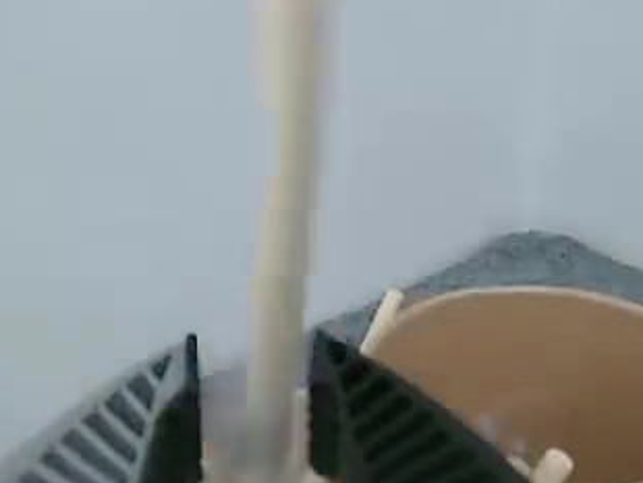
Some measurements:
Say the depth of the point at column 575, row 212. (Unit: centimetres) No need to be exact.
Along the camera's viewing axis, the point at column 575, row 212 is 69 centimetres out.
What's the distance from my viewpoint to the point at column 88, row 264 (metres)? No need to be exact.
Looking through the camera, the point at column 88, row 264 is about 0.45 metres away.
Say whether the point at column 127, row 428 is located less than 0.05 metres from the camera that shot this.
no
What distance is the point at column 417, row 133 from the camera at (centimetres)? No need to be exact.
Looking through the camera, the point at column 417, row 133 is about 61 centimetres away.
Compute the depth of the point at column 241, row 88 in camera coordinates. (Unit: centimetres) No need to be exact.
Relative to the camera, the point at column 241, row 88 sits at a depth of 49 centimetres.
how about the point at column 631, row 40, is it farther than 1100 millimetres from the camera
no
